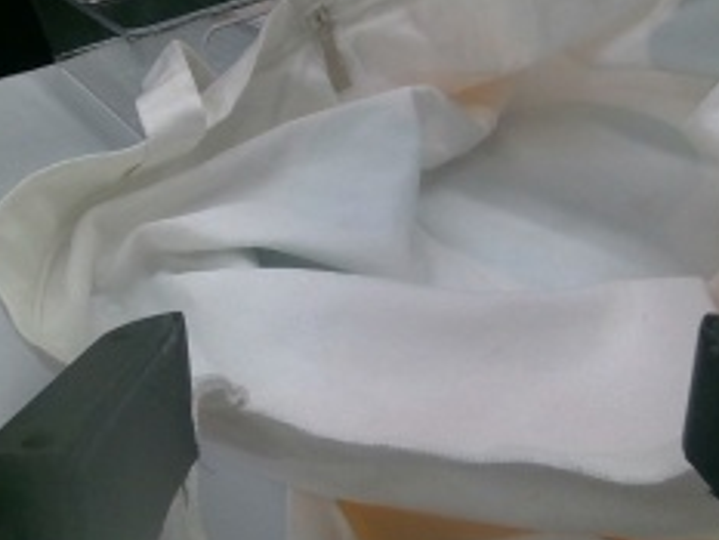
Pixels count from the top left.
**The spot at (106, 282) is how far from the camera? Measure in inches. No need to be exact. Return JSON.**
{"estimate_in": 9}

**Give me the range from the camera to the spot at (594, 427). Measure in inches. No need to be exact. Return JSON.**
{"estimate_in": 7}

**From where this photo was taken, how far away is the spot at (411, 195)? Measure in inches. No need to be exact. Return JSON.**
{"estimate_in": 10}

**What is the depth value of the spot at (689, 452)? Measure in inches. No need to be exact. Return JSON.**
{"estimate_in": 4}

